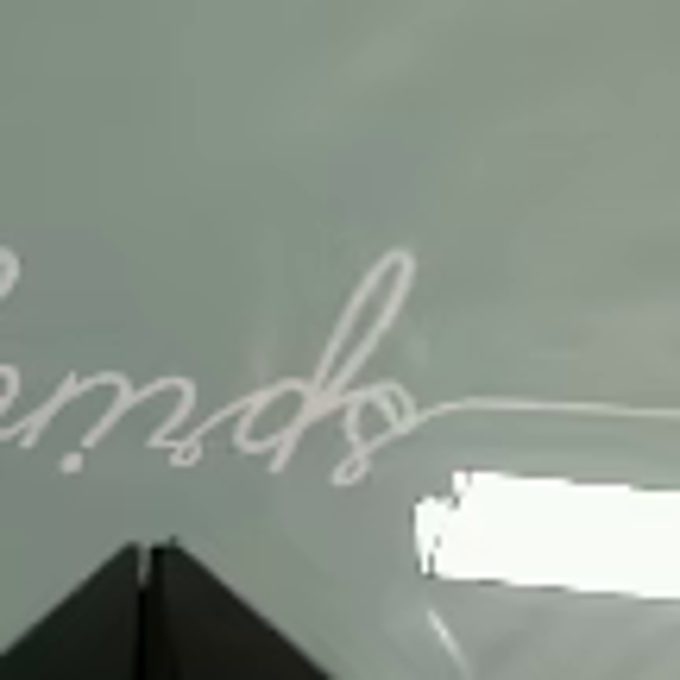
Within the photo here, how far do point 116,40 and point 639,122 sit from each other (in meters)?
0.088

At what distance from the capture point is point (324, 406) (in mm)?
268

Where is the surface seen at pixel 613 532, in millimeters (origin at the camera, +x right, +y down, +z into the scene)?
(51, 37, 287)

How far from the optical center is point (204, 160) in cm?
24.4

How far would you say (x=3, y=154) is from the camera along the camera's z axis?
9.48 inches

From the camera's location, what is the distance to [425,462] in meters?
0.276

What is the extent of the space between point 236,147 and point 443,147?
1.37 inches

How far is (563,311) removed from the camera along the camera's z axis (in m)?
0.264

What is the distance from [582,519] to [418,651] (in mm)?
43

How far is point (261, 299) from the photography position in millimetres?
258

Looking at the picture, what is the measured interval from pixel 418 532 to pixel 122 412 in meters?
0.062

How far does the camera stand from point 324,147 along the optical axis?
24.5cm

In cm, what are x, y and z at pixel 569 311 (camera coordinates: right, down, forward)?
(4.0, -0.5, 26.4)

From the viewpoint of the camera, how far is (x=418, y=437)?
273 millimetres

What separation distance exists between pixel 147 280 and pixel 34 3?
0.174ft

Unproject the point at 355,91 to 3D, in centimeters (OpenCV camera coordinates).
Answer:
(0.3, -4.1, 24.1)

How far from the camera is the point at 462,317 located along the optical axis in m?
0.263
